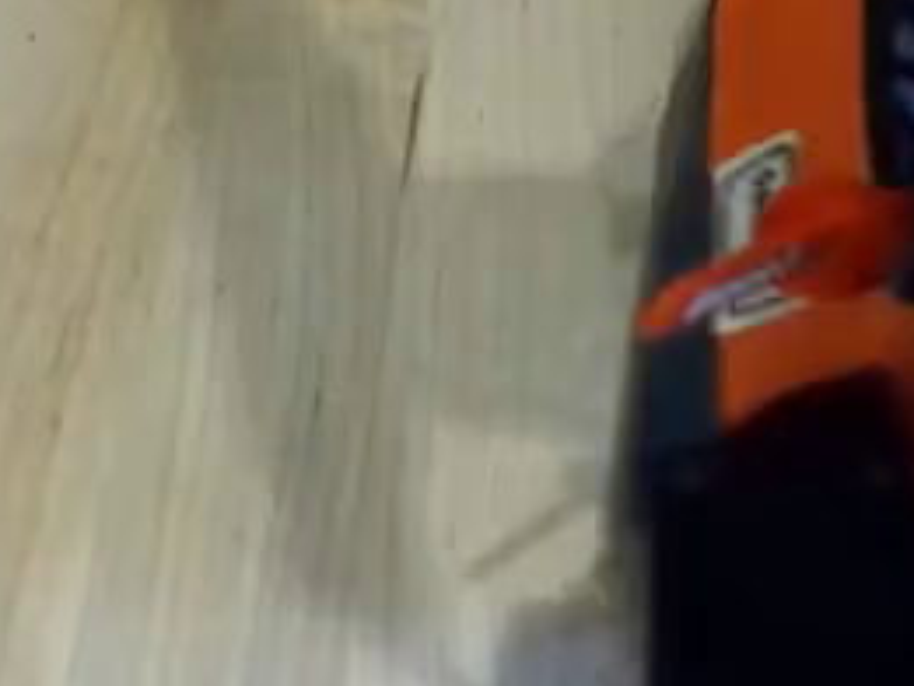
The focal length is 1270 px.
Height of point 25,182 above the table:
0.0 centimetres
